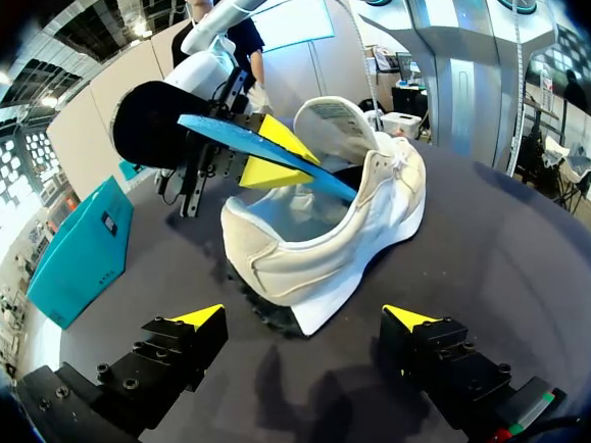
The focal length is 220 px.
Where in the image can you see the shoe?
(338, 224)

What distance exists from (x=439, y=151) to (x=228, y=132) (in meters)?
0.412

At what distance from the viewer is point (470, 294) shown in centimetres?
14.8

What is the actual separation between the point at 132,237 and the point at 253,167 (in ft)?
1.565

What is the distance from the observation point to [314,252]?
140 millimetres

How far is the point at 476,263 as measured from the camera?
0.548 ft

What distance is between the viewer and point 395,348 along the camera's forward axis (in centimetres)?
7.7

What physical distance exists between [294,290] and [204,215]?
28.6 centimetres

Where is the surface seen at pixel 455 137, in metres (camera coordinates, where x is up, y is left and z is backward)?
(0.271, -0.499, -0.503)

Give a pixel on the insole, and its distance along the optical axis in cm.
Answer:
(234, 142), 10.3 cm

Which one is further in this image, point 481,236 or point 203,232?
point 203,232

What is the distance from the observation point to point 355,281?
7.11 inches

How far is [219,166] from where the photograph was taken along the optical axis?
5.90 inches

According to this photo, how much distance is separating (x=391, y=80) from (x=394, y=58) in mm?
366

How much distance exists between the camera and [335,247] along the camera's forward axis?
0.143 meters

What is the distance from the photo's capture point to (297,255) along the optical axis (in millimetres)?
138

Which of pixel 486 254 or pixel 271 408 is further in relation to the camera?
pixel 486 254

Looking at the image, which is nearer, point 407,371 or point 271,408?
point 407,371

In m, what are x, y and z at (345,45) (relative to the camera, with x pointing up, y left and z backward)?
(2.171, -0.581, -1.943)
